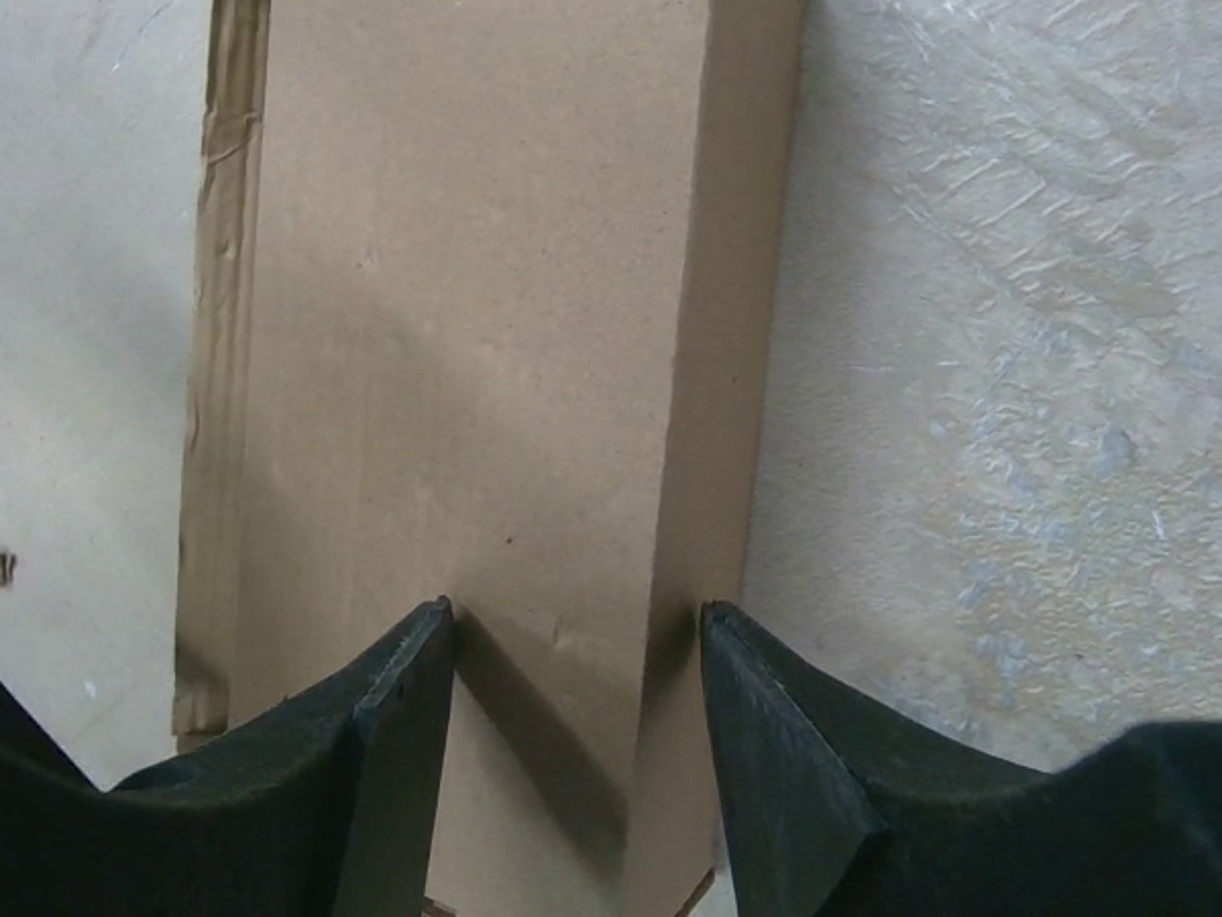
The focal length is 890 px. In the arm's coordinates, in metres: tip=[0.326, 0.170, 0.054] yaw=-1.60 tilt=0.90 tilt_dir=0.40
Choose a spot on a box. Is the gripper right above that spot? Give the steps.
Box: pixel (481, 347)
Where the gripper would land: (579, 596)
Gap right in the image ≈ -0.013 m
Gap up in the image ≈ 0.042 m
Image right, in the arm's axes = (cos(yaw), sin(yaw)) = (cos(-1.60), sin(-1.60)) = (-0.029, -1.000)
Image up, in the arm's axes = (-sin(yaw), cos(yaw)) = (1.000, -0.029)
Move = gap right × image right + gap up × image up = -0.013 × (-0.029, -1.000) + 0.042 × (1.000, -0.029) = (0.042, 0.012) m
Goal = tip + move = (0.326, 0.170) + (0.042, 0.012) = (0.368, 0.182) m
Distance to move = √(0.042² + 0.012²) = 0.044 m
Lined up (within 0.02 m)? 0.044 ≥ 0.02, so no
